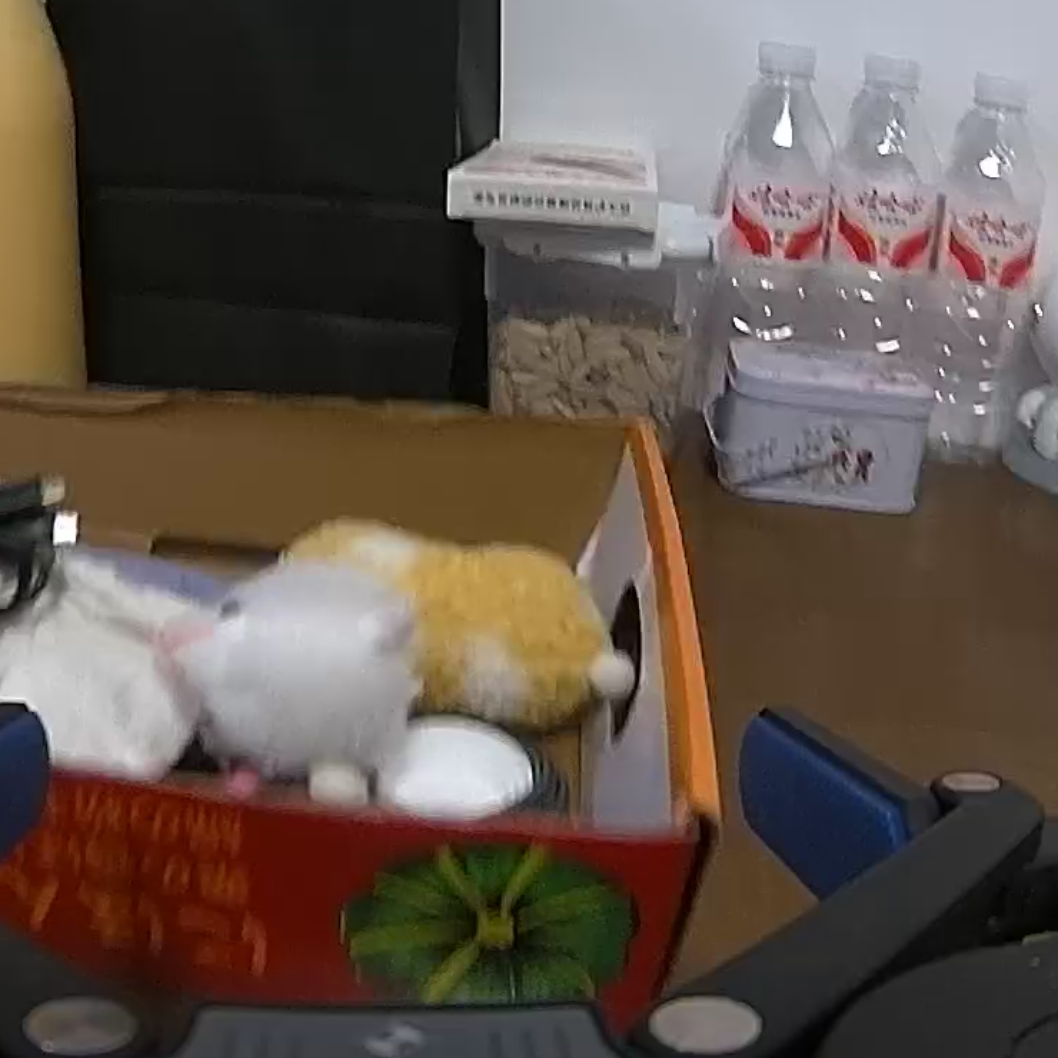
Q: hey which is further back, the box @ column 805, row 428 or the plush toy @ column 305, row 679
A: The box
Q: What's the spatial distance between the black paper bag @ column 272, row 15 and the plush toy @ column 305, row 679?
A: 40.0 cm
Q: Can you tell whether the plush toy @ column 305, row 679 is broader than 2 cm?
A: Yes
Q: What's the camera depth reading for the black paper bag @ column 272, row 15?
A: 51.9 cm
